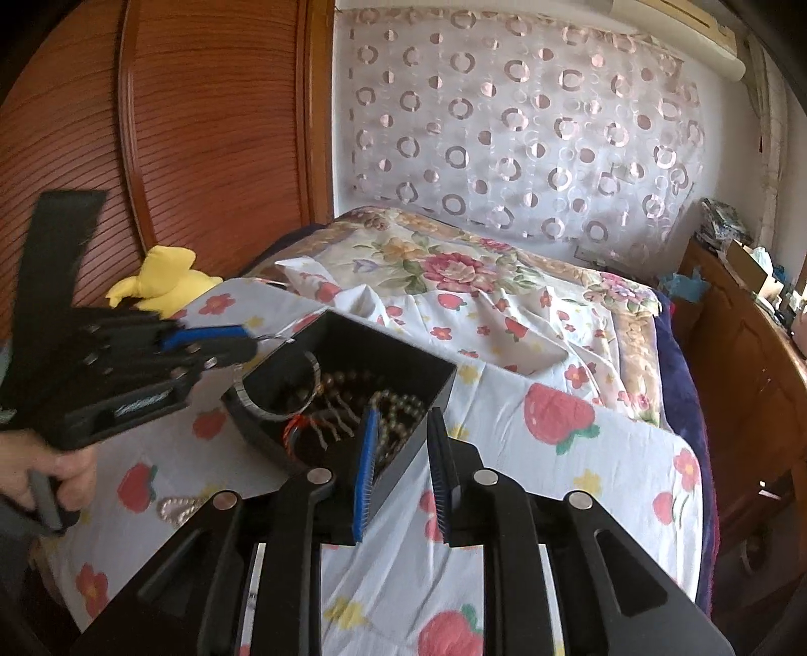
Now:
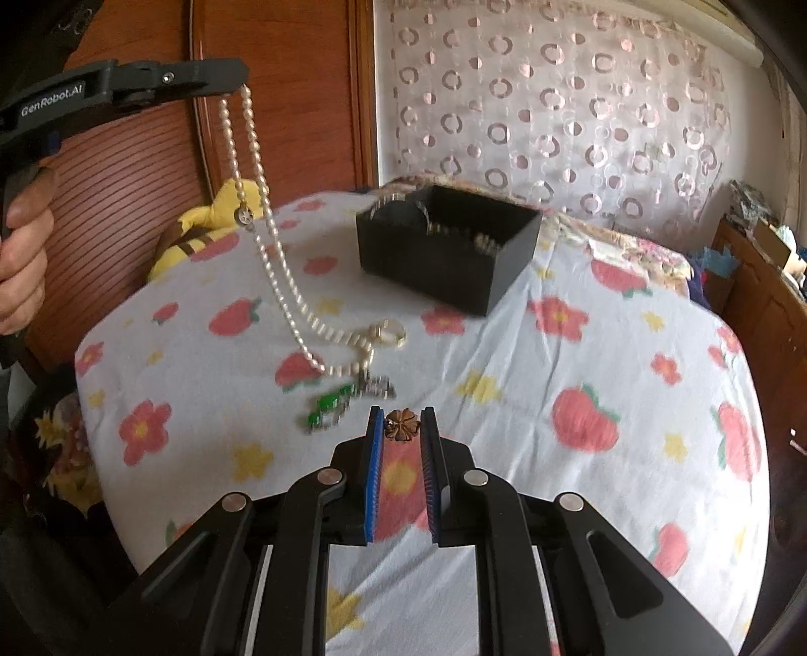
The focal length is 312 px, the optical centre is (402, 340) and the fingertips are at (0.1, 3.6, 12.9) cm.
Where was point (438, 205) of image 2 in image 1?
[330, 342]
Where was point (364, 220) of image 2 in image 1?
[234, 404]
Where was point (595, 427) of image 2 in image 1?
[464, 647]
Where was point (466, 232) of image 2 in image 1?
[364, 377]
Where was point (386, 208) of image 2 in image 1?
[265, 366]
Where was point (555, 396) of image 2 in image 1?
[425, 622]
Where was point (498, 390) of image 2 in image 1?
[364, 616]
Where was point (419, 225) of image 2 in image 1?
[310, 378]
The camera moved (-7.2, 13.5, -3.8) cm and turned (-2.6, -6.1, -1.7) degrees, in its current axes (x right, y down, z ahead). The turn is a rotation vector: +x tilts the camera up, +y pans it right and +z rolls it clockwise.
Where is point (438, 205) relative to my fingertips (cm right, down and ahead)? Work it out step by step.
In image 1: (330, 342)
Lens distortion: too large to triangulate
Depth ~ 32.0 cm
Right of the camera ~ 4.0 cm
Down from the camera ~ -14.9 cm
From the fingertips = (right, down, depth) - fingertips = (4.0, -14.9, 32.0) - (0.1, 3.6, 12.9) = (3.9, -18.5, 19.1) cm
Between the fingers? no
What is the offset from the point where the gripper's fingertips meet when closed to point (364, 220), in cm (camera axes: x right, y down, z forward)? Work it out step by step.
In image 1: (234, 404)
Lens distortion: too large to triangulate
Depth ~ 24.1 cm
Right of the camera ~ -3.1 cm
Down from the camera ~ -9.8 cm
From the fingertips = (right, down, depth) - fingertips = (-3.1, -9.8, 24.1) - (0.1, 3.6, 12.9) = (-3.2, -13.4, 11.2) cm
Between the fingers? no
